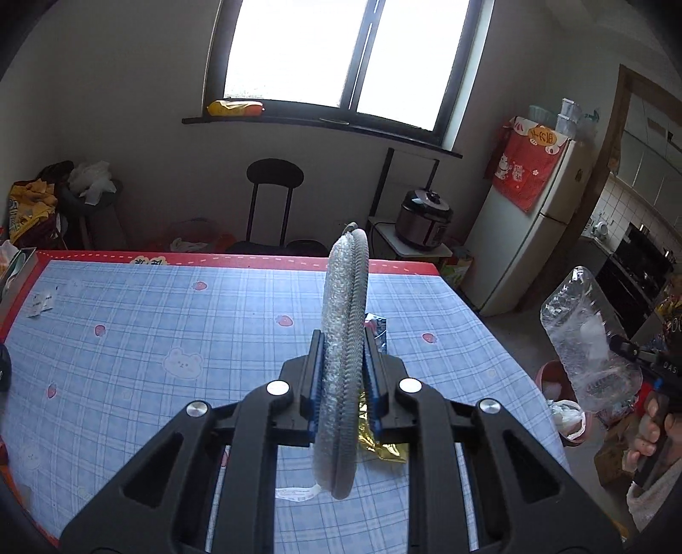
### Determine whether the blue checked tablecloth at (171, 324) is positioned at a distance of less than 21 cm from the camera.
No

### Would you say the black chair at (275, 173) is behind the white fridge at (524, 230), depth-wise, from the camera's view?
No

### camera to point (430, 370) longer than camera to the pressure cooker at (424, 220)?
No

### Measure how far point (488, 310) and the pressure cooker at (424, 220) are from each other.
As the crow flies, point (488, 310) to the pressure cooker at (424, 220) is 938 mm.

